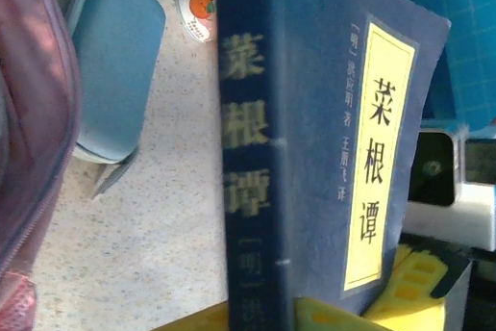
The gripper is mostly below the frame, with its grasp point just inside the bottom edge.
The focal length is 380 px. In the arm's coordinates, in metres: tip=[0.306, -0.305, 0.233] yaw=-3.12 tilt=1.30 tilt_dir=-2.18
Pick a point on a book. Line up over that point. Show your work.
Book: at (328, 56)
Where the gripper would land: left of the picture
Gap right in the picture ≈ -0.012 m (as if seen from straight overhead; perspective puts the point's pixel right of the landing spot)
Gap up in the picture ≈ 0.065 m
Picture right, in the arm's axes = (cos(yaw), sin(yaw)) = (cos(-3.12), sin(-3.12)) = (-1.000, -0.022)
Picture up, in the arm's axes = (-sin(yaw), cos(yaw)) = (0.022, -1.000)
Move = gap right * picture right + gap up * picture up = -0.012 * (-1.000, -0.022) + 0.065 * (0.022, -1.000) = (0.013, -0.065) m
New position = tip + move = (0.306, -0.305) + (0.013, -0.065) = (0.319, -0.370) m
Length of the move = sqrt(0.013^2 + (-0.065)^2) = 0.066 m
Already lined up (within 0.02 m)? 0.066 >= 0.02, so no
